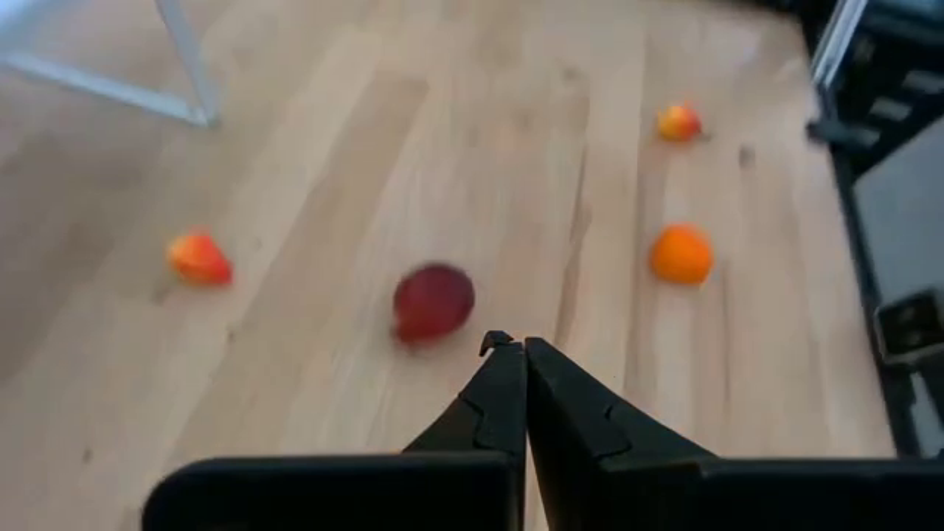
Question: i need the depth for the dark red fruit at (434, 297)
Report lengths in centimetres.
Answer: around 26.4 centimeters

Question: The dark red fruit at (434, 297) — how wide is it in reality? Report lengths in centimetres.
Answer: around 4.5 centimeters

